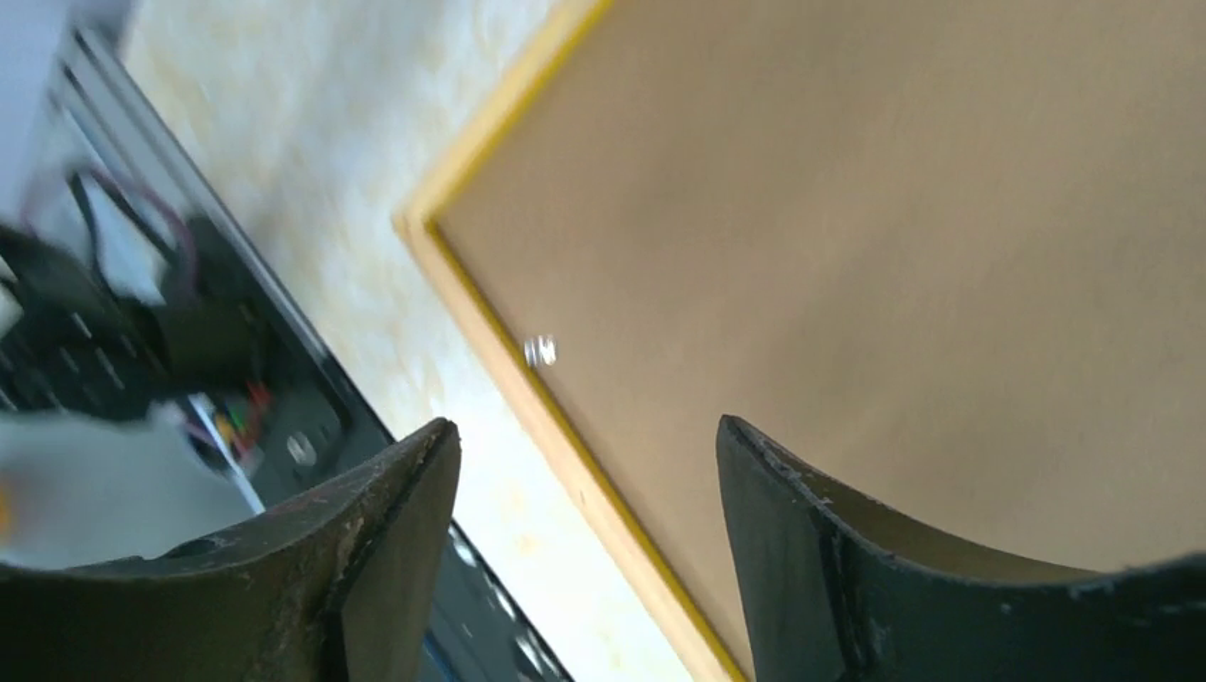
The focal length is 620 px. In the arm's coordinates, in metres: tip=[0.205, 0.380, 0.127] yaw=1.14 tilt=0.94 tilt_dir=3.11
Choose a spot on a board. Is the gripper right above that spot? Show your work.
Board: pixel (882, 229)
Going straight down, the gripper lands at: (717, 389)
Error right in the image ≈ 0.060 m
Error up in the image ≈ 0.059 m
Image right, in the arm's axes = (cos(yaw), sin(yaw)) = (cos(1.14), sin(1.14)) = (0.418, 0.909)
Image up, in the arm's axes = (-sin(yaw), cos(yaw)) = (-0.909, 0.418)
Move = error right × image right + error up × image up = 0.060 × (0.418, 0.909) + 0.059 × (-0.909, 0.418) = (-0.029, 0.079) m
Target = tip + move = (0.205, 0.380) + (-0.029, 0.079) = (0.176, 0.459) m
Length of the move = √((-0.029)² + 0.079²) = 0.084 m
Lined up (within 0.02 m)? 0.084 ≥ 0.02, so no
